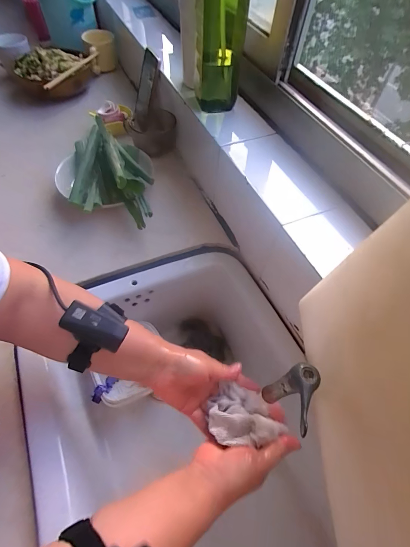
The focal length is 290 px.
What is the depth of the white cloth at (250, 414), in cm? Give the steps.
Edge pixels: (207, 427), (287, 427)
Actual size ≈ 10.1 cm
Size in the image = 287 - 207 = 80 px
Distance = focal length · actual size / size in the image = 290 · 10.1 / 80 = 36.6 cm
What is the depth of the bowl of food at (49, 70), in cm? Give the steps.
Edge pixels: (12, 71), (92, 75)
Actual size ≈ 22.2 cm
Size in the image = √((92 - 12)² + (75 - 71)²) = 80 px
Distance = focal length · actual size / size in the image = 290 · 22.2 / 80 = 80.5 cm
